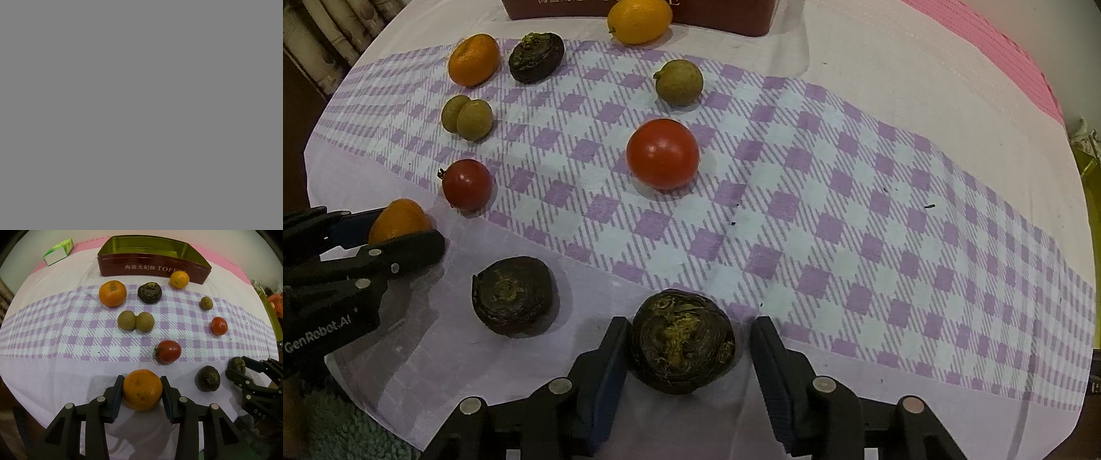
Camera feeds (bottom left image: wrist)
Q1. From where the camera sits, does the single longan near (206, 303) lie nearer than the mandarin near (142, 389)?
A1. no

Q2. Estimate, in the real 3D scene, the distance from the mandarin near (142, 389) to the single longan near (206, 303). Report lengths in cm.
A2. 17.0

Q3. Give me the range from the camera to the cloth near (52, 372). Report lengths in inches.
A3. 4.5

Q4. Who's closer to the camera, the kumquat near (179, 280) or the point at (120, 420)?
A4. point at (120, 420)

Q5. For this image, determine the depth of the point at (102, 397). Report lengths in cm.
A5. 7.4

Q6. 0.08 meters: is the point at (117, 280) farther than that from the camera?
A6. yes

